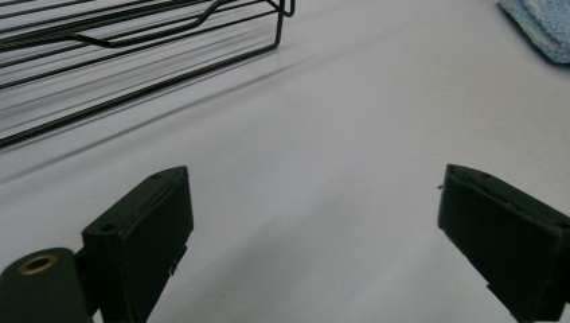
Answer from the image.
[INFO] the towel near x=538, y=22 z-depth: 28.2 centimetres
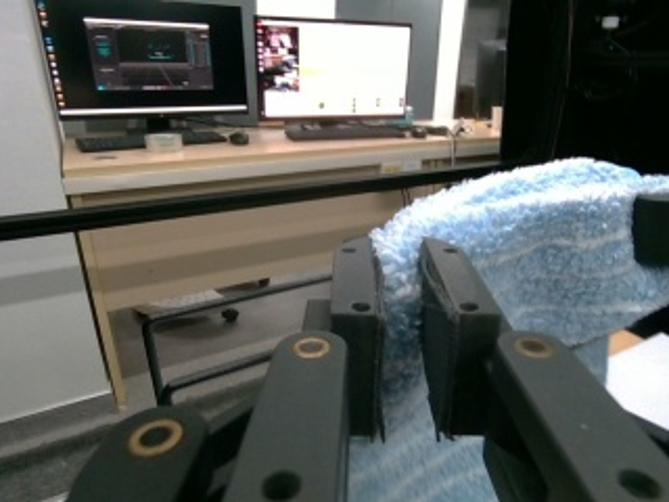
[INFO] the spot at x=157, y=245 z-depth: 131.2 centimetres
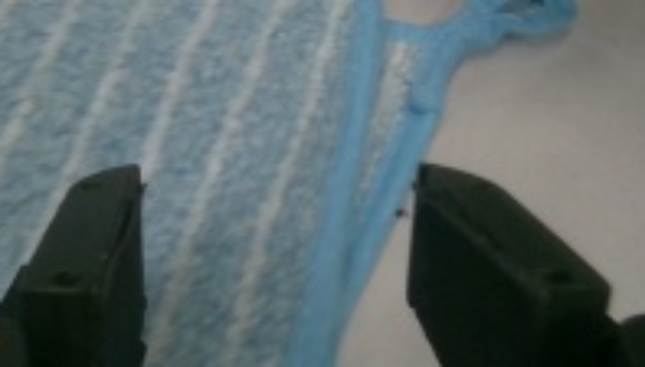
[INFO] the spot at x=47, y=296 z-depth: 6.8 centimetres
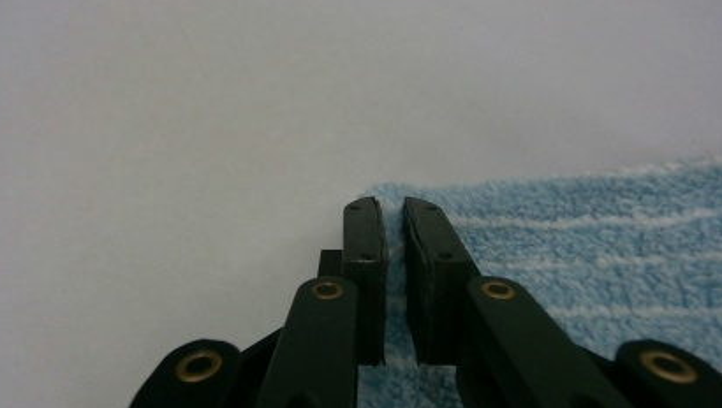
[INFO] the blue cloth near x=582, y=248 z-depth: 10.3 centimetres
